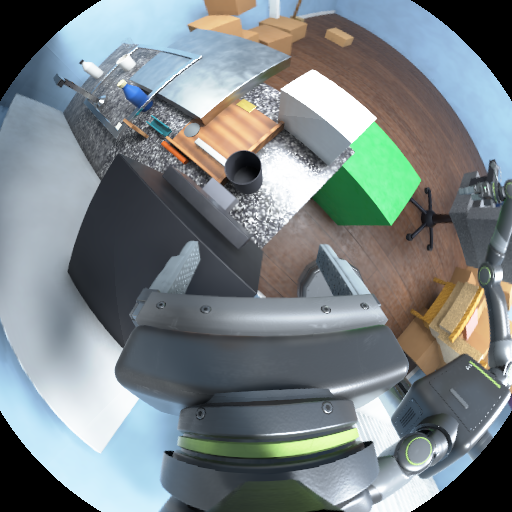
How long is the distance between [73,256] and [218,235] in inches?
11.20

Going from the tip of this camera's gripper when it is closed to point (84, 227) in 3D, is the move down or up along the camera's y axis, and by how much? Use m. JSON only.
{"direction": "up", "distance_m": 0.043}

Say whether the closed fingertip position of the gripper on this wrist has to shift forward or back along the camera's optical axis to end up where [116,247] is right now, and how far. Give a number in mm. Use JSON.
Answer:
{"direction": "forward", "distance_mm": 34}

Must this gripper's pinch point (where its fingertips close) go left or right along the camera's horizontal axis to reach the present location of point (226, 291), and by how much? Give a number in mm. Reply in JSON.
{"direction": "left", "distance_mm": 36}

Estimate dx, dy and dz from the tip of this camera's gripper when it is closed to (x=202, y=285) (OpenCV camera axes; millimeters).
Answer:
(-64, 37, 33)

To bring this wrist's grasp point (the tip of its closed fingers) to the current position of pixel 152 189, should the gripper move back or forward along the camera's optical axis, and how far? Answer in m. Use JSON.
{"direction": "forward", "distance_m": 0.022}

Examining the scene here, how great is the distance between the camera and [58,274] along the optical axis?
0.192 metres

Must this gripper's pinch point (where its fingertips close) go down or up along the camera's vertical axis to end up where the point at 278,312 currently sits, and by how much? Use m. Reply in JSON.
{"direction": "down", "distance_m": 0.027}

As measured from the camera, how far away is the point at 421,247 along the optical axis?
4.450 feet

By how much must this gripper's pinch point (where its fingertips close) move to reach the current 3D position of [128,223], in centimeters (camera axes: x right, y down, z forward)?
(-16.9, -3.8, 2.8)

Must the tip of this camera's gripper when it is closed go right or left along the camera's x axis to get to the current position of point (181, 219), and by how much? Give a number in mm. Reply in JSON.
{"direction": "left", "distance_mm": 87}

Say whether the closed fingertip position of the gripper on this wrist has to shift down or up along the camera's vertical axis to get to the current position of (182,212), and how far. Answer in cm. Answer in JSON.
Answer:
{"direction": "up", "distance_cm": 5.2}

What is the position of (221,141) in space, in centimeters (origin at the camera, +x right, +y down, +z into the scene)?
(-11.1, -37.0, 49.5)

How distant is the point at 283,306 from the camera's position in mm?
73

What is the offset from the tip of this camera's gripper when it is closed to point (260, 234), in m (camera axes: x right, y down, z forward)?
(0.011, -0.061, 0.379)

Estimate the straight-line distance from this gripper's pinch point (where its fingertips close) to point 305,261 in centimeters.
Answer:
135.8

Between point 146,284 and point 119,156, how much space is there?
189 millimetres

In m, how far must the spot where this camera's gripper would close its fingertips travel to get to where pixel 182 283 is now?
0.075

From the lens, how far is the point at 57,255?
208 mm

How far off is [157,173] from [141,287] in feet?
0.672
